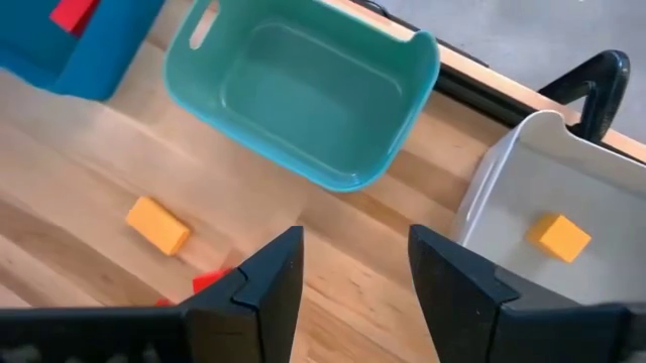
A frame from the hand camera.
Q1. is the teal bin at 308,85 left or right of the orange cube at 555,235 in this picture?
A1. Left.

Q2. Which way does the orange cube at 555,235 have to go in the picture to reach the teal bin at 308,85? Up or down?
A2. Up.

